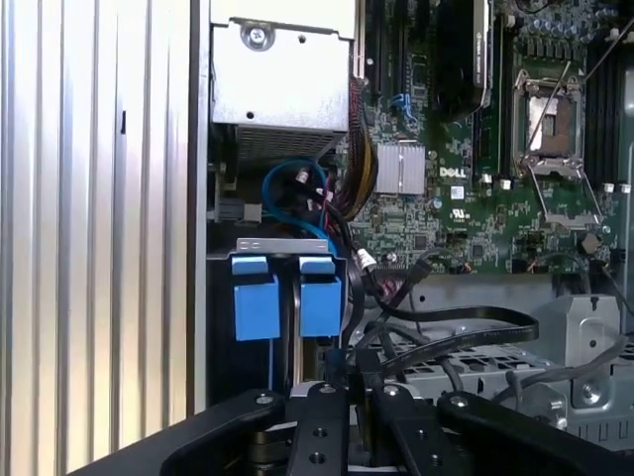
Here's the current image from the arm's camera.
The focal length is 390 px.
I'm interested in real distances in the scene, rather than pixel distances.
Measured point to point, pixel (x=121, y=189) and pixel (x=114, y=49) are 0.113 m apart.
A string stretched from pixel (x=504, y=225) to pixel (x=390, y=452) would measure 0.317 m.
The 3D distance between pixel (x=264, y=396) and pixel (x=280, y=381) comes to 0.107 m.
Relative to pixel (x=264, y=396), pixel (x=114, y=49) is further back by 0.198 m.
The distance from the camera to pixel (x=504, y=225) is 0.366 m.
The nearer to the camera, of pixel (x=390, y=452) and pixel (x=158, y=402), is pixel (x=390, y=452).
